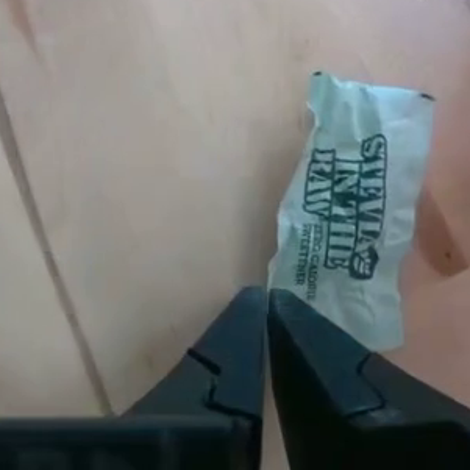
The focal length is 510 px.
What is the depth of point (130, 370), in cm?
10.4
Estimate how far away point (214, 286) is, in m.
0.109
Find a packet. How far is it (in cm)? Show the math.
Pixel: (348, 203)
Edge pixels: (281, 202), (414, 221)
Span in the image = √((414 - 281)² + (221 - 202)²) = 134 px
Actual span ≈ 2.8 cm
Distance = focal length · actual span / span in the image = 510 · 2.8 / 134 = 10.7 cm
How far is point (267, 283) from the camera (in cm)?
11.0
